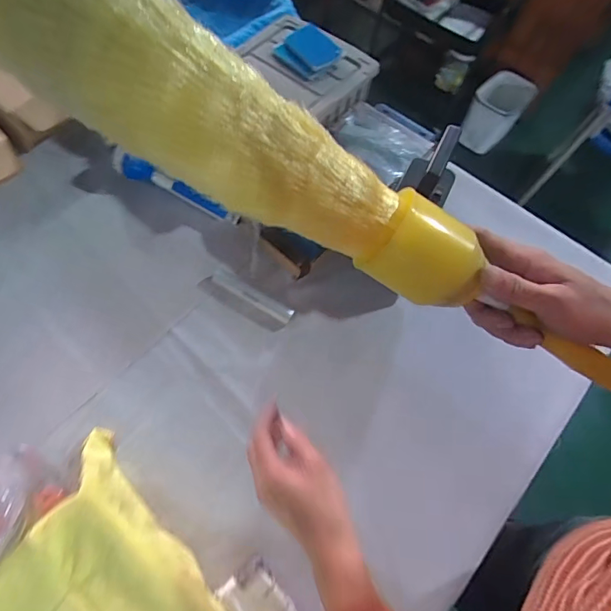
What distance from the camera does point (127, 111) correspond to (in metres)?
0.248

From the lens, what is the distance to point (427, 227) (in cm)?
30.2

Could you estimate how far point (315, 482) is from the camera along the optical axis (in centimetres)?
37.5

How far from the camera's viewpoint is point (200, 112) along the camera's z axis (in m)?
0.246

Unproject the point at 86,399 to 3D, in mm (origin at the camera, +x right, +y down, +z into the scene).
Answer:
(-298, 126, 565)

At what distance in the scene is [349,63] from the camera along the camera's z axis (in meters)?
0.703

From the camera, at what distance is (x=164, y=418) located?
559 mm

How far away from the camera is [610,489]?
700mm

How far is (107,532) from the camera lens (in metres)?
0.419

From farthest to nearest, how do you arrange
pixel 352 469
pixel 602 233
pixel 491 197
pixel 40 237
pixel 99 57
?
pixel 602 233 > pixel 491 197 > pixel 40 237 > pixel 352 469 > pixel 99 57

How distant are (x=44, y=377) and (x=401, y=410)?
49.1cm

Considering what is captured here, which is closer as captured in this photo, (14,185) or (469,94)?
(14,185)

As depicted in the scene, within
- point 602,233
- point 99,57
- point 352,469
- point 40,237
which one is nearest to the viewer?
point 99,57

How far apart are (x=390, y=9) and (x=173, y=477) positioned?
198.3cm

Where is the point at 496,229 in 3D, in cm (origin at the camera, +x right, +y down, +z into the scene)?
(34.8, -14.6, 83.4)

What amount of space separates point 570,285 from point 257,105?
0.779 ft

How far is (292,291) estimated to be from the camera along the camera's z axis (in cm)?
67.4

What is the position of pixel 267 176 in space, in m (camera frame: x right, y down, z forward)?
(-0.025, -0.084, 0.269)

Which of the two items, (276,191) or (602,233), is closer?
(276,191)

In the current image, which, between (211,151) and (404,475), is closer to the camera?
(211,151)

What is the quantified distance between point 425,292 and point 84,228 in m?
0.572

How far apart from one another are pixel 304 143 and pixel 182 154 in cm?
7.9

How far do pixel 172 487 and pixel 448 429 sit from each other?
365mm
